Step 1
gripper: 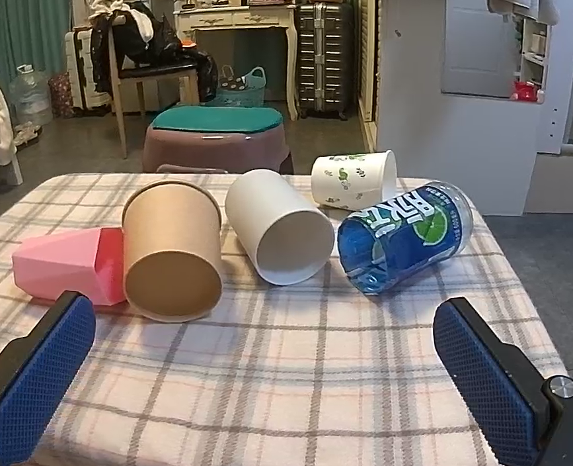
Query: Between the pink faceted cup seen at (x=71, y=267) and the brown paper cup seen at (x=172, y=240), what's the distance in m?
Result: roughly 0.088 metres
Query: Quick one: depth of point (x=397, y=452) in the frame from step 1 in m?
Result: 0.208 metres.
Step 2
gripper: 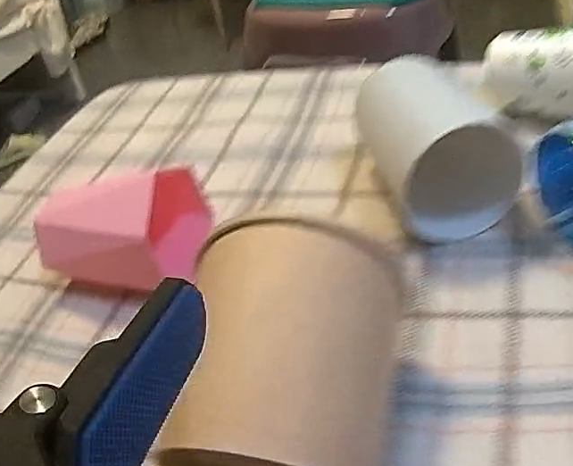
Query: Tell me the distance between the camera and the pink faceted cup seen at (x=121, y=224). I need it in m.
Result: I'd say 0.268 metres.
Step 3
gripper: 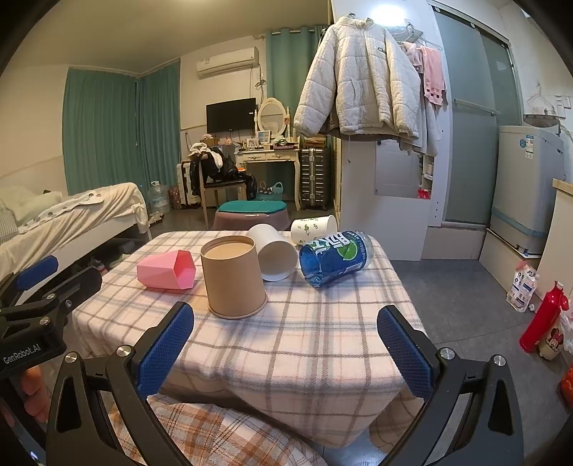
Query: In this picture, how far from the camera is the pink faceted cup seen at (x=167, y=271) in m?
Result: Maybe 0.298 metres.
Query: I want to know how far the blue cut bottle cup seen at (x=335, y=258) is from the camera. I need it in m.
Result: Looks like 0.316 metres.
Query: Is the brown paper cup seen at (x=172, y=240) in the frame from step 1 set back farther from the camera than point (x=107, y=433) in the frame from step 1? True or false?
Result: True.
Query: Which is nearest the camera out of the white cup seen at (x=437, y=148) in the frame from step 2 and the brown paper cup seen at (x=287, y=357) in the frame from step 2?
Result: The brown paper cup is closer.
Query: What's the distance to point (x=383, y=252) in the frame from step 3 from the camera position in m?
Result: I'd estimate 0.426 metres.
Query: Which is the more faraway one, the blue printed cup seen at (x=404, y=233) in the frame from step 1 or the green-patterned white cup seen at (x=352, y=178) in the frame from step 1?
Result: I think the green-patterned white cup.
